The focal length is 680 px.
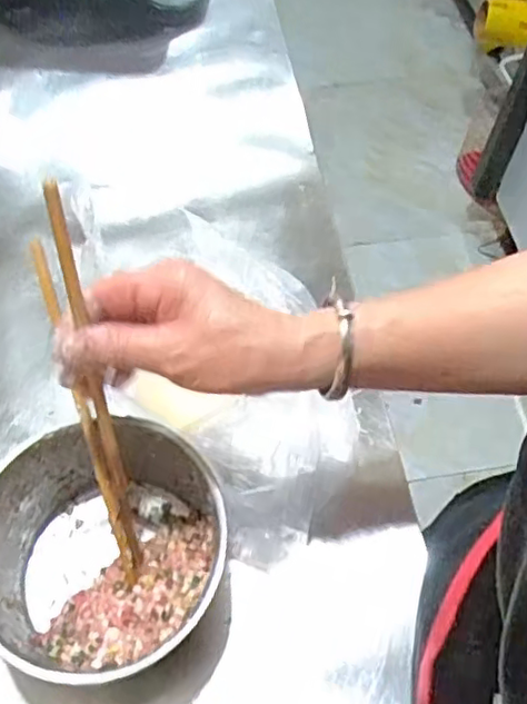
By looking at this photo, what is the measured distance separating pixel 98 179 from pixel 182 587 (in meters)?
0.554

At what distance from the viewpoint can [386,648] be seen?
1.608ft

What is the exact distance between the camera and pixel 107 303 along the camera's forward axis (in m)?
0.345

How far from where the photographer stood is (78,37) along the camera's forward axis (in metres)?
0.801

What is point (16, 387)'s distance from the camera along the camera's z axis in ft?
1.835

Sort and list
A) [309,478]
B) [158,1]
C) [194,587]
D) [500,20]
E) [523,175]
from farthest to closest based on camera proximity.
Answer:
[500,20]
[523,175]
[158,1]
[309,478]
[194,587]

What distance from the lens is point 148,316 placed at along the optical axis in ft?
1.135

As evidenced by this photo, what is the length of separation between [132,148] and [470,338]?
0.588 metres

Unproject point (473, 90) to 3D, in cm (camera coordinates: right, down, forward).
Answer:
(67.2, -84.0, 215.3)

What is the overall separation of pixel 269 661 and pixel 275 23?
711 mm

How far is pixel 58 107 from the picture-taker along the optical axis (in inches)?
30.47

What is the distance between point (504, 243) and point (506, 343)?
1458 mm

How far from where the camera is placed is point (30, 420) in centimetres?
54.9

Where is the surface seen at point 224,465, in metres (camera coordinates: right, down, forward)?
(-0.030, 0.086, 0.521)

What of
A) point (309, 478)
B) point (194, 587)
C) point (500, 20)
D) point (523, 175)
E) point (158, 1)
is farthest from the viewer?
point (500, 20)

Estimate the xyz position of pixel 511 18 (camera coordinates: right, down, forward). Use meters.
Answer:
(0.597, -0.802, 1.604)

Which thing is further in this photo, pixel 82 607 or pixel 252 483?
pixel 252 483

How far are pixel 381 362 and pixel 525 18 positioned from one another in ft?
5.228

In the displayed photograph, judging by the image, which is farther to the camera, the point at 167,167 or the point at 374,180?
the point at 374,180

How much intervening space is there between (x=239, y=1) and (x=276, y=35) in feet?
0.210

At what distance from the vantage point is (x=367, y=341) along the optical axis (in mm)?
354

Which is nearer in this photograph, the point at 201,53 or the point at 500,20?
the point at 201,53

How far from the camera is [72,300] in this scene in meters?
0.340
